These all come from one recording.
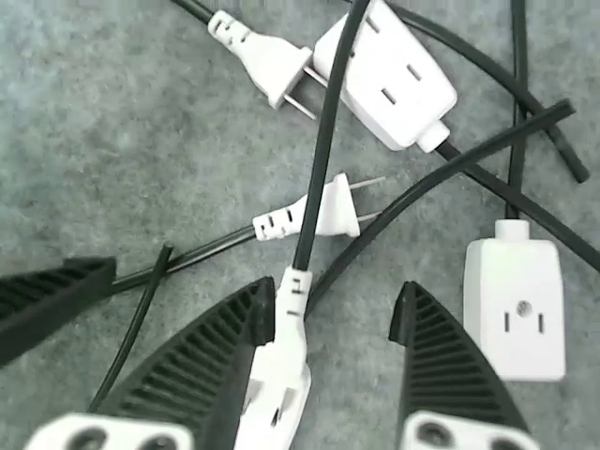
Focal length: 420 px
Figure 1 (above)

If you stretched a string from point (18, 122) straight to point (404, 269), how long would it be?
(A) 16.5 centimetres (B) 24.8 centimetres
A
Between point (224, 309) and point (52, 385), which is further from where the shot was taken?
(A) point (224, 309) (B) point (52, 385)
B
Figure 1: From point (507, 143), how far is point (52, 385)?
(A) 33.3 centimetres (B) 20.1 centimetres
B
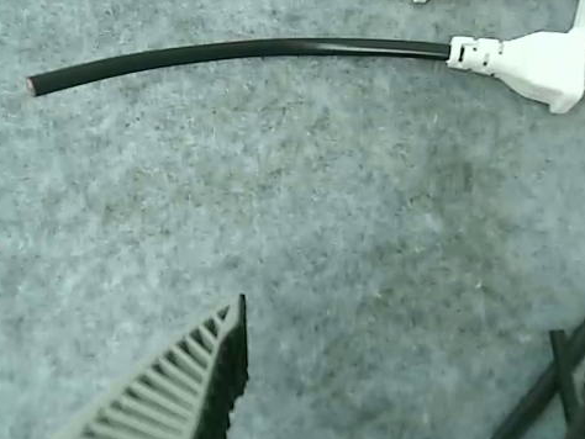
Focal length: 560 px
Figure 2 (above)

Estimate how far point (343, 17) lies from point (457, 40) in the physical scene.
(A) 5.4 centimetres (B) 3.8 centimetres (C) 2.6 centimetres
B
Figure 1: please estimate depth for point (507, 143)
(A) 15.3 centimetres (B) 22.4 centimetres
A
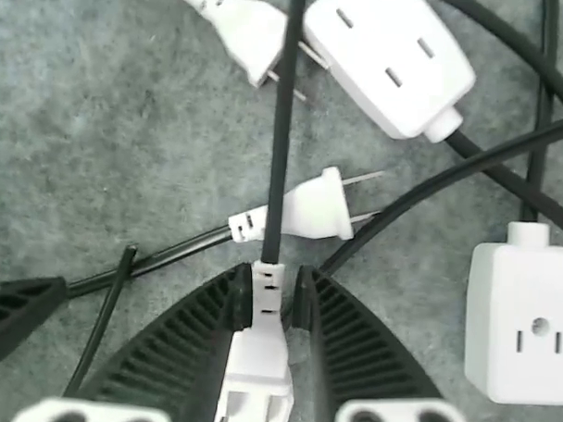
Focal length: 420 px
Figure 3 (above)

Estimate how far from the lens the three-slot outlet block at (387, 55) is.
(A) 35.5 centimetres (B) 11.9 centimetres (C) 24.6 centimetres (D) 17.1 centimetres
B
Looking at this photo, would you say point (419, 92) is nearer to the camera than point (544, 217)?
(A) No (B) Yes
B
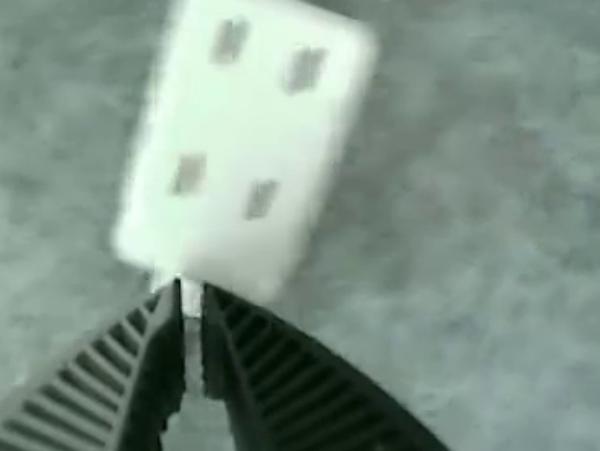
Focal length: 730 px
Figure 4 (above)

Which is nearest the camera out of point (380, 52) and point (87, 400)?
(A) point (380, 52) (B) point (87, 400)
B
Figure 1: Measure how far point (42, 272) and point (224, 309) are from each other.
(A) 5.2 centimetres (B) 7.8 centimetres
A
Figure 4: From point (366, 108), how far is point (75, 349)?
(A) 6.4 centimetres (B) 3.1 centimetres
A
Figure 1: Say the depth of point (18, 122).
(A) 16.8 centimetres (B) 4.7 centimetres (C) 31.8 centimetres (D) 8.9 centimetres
A
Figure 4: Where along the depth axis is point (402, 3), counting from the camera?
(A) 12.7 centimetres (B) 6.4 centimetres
A
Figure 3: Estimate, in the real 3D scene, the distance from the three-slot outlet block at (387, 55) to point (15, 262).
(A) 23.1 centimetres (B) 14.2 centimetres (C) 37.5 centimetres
B
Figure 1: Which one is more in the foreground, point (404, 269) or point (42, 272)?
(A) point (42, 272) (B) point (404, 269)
A
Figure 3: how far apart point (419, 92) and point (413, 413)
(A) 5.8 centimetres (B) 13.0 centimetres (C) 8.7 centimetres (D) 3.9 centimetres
C
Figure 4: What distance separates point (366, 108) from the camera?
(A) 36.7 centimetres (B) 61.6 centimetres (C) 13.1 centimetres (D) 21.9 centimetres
C
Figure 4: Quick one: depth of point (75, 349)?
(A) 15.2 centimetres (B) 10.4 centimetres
B
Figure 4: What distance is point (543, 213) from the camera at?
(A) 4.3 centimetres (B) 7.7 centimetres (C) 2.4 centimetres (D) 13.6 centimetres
D
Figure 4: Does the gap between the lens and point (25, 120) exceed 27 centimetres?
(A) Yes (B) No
B
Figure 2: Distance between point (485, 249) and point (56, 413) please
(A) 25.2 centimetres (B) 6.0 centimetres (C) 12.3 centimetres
C
